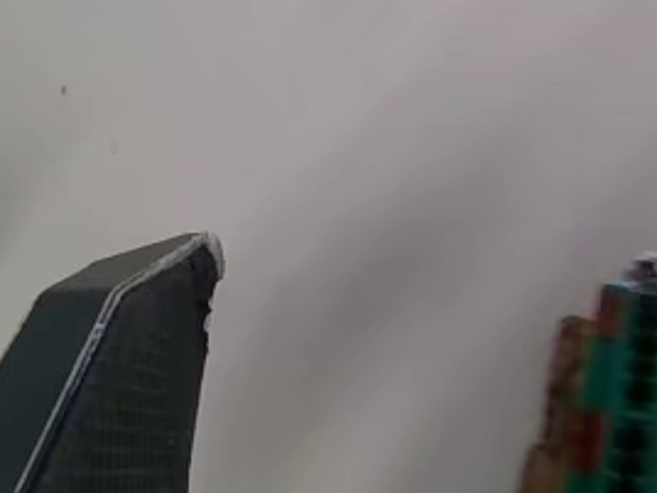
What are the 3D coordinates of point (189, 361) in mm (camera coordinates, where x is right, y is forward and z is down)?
(-13, 96, 11)

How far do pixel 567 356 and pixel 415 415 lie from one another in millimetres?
22

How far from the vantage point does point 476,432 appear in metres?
0.127

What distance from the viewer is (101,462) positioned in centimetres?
7.1

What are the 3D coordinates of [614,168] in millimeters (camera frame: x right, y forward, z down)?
(46, 149, -13)

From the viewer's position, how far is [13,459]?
6.4cm

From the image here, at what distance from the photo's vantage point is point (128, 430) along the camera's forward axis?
0.076 meters

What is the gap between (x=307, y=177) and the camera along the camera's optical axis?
0.526 ft

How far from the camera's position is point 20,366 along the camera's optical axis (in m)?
0.071

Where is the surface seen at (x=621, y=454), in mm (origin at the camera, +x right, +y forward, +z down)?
(35, 113, 25)

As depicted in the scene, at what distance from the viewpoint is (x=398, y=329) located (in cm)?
14.0

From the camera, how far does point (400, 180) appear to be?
0.156 meters

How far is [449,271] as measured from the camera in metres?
0.144
